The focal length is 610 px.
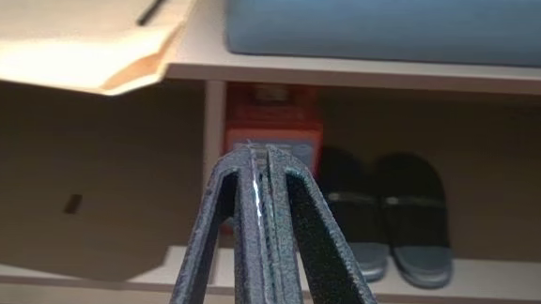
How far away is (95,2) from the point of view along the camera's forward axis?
715 millimetres

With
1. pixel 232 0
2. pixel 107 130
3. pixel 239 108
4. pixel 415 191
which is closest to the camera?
pixel 232 0

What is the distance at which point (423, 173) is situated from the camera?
40.99 inches

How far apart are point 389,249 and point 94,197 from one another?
46.3cm

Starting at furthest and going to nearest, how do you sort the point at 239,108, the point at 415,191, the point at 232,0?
the point at 415,191 → the point at 239,108 → the point at 232,0

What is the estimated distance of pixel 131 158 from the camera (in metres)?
1.041

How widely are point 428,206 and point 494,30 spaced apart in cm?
37.8

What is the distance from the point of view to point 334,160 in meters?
1.042

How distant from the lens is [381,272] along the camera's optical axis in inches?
34.72

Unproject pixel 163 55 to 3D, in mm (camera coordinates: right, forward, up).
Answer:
(-111, 634, 100)

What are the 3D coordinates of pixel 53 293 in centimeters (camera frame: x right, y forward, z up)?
(-31.4, 84.6, -20.3)

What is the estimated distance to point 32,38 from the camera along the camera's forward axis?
2.022 ft

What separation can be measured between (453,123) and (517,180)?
169mm

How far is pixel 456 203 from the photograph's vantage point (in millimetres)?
1033

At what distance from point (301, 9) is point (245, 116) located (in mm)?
244

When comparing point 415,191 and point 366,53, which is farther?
point 415,191

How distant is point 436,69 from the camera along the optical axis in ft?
2.206

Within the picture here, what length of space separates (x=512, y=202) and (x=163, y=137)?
0.598 metres

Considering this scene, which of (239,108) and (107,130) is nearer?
(239,108)

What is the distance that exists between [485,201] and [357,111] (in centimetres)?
29.0

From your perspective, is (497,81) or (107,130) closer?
(497,81)

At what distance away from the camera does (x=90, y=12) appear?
0.685 m

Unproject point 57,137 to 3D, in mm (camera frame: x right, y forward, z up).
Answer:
(-379, 1061, 27)
